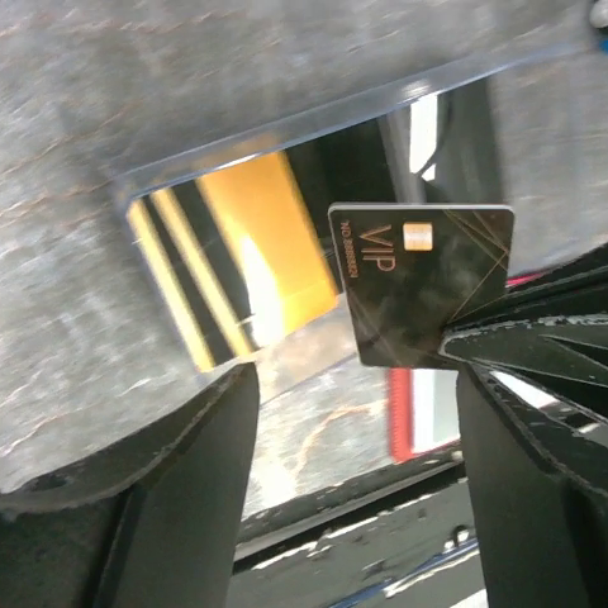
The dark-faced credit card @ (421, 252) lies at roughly 17.4 centimetres from the camera.
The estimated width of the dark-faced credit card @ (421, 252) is 5.4 centimetres.
